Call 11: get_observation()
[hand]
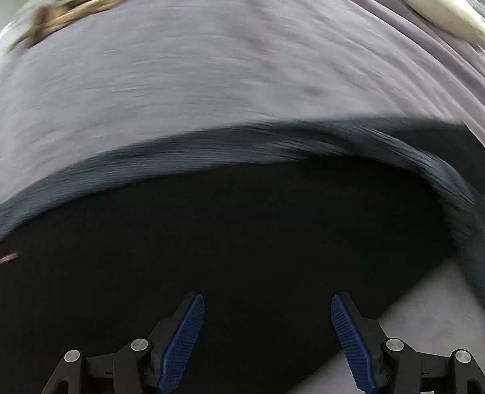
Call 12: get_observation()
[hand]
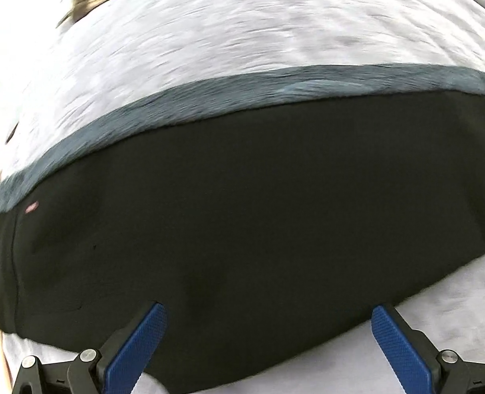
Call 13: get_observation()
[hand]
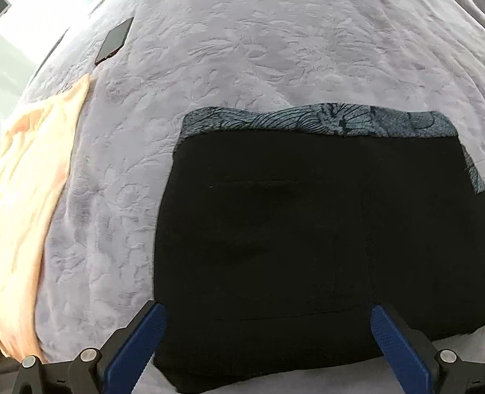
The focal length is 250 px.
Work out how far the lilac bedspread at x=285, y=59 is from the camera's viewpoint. Around 31 cm.
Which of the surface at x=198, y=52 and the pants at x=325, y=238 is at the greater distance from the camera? That's the surface at x=198, y=52.
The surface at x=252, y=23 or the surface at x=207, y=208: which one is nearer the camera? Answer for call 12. The surface at x=207, y=208 is closer.
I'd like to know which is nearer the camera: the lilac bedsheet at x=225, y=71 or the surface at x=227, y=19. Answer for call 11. The lilac bedsheet at x=225, y=71 is the nearer one.
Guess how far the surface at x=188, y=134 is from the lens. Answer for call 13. About 20 cm.
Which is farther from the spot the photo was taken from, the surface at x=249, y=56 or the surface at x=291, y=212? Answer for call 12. The more distant is the surface at x=249, y=56.
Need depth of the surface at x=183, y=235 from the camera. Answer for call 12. 16 cm or so.
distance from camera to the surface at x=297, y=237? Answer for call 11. 20 cm from the camera.
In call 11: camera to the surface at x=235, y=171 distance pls The surface at x=235, y=171 sits about 22 cm away.
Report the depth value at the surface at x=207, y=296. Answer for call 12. It's 15 cm away.
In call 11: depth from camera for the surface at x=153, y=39 The depth is 31 cm.
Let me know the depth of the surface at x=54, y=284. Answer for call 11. Its depth is about 16 cm.
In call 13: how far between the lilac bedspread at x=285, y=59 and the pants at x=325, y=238 27 cm
